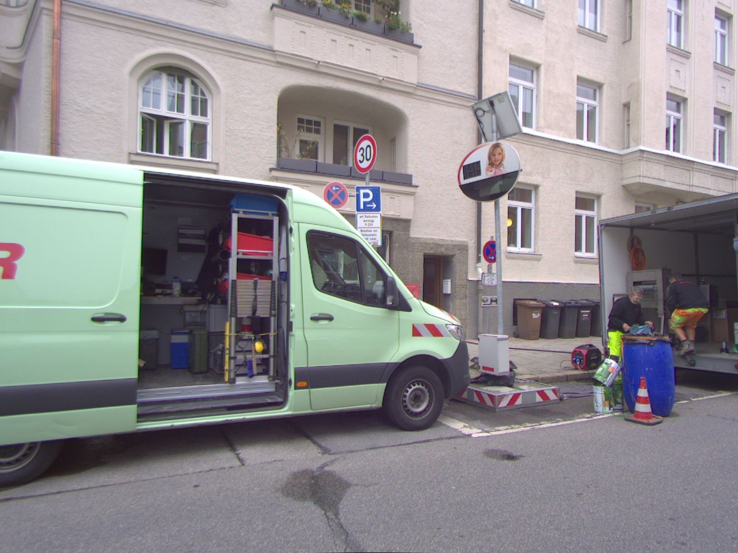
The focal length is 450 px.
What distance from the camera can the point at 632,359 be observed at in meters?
5.63

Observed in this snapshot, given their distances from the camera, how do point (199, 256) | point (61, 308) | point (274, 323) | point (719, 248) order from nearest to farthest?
1. point (61, 308)
2. point (274, 323)
3. point (199, 256)
4. point (719, 248)

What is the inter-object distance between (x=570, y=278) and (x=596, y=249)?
5.97 meters

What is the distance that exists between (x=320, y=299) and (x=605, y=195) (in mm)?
13795

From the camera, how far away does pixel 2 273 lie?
346 centimetres

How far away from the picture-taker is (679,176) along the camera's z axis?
15.9 meters

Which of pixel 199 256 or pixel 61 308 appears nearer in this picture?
pixel 61 308

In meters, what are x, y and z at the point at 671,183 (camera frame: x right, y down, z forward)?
(10.53, -3.11, 15.72)

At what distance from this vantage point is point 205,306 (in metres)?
5.53

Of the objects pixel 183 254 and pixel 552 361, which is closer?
pixel 183 254

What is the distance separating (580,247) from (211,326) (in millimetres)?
13030

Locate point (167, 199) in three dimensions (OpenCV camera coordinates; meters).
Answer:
(-2.45, -0.90, 5.55)

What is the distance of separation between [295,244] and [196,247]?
6.23 ft

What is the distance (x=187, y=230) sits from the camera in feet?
18.4

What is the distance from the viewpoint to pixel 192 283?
5.76m

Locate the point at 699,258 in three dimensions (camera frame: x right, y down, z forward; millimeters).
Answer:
(7332, -382, 10022)

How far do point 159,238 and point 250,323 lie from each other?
152cm

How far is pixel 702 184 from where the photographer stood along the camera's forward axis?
16.4 metres

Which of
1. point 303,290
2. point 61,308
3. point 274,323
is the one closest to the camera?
point 61,308

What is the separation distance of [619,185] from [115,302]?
16096 mm

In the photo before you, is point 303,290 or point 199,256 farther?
point 199,256

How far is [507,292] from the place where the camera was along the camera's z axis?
1315 cm

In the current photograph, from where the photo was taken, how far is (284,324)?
4.48 meters
